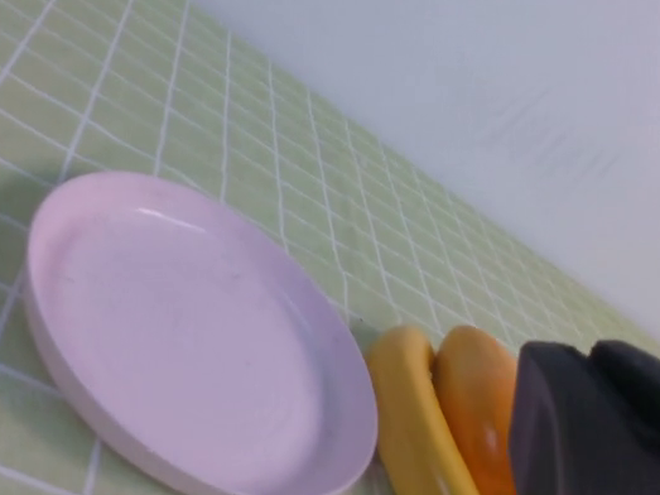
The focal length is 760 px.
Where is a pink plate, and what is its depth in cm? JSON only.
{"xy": [187, 333], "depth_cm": 35.4}
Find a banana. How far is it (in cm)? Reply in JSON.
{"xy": [414, 431], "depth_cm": 35.6}
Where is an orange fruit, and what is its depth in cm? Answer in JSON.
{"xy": [473, 409], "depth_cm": 37.4}
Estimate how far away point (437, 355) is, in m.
0.42
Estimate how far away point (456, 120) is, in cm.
79.1
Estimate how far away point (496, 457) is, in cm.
35.6
